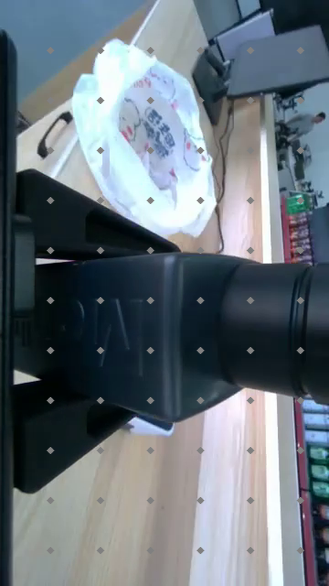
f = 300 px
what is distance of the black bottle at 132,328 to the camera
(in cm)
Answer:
6.7
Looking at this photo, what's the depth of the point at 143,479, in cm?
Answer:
44.6
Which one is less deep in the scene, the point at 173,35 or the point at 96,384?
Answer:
point at 96,384
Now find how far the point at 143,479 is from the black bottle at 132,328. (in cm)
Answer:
46.8
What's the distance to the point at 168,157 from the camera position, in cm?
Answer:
64.5
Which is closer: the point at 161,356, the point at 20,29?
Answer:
point at 161,356
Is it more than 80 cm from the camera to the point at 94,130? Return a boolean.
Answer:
false
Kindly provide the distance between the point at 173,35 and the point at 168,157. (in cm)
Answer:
50.3
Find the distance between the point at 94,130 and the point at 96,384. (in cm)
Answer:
41.7
